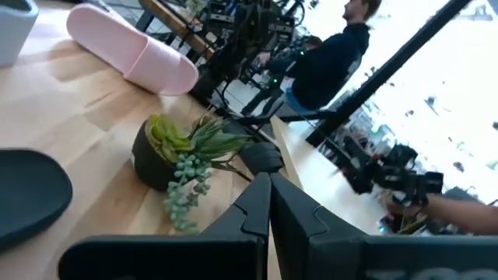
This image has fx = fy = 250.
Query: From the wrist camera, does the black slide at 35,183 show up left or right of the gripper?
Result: left
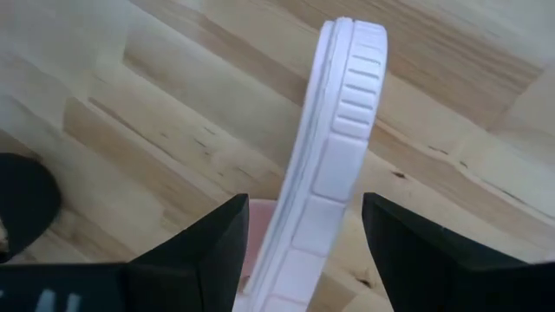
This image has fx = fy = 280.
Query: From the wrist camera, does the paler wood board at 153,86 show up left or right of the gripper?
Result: left
